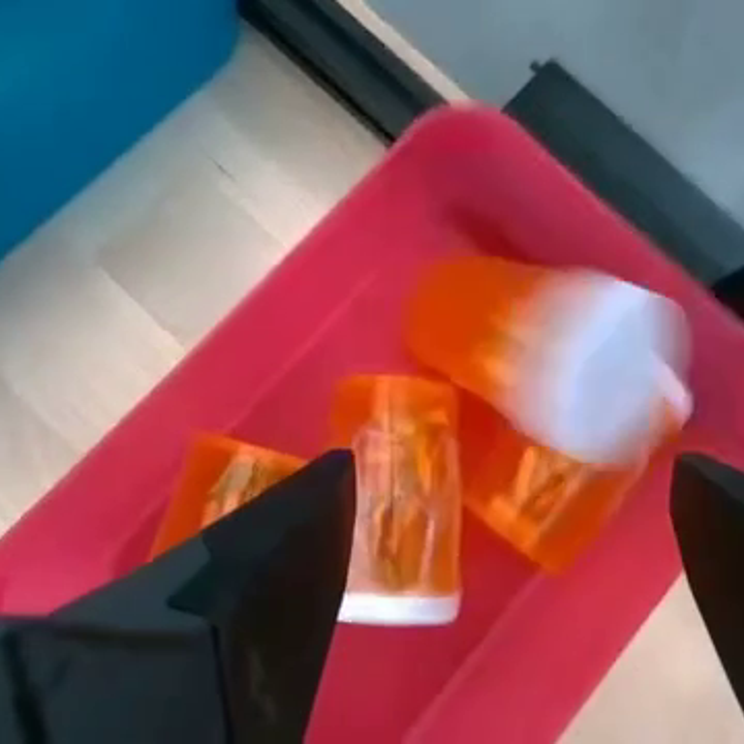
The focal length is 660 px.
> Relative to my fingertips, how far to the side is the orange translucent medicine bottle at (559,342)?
1.8 centimetres to the right
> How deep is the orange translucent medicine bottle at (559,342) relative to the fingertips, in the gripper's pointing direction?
7.1 centimetres
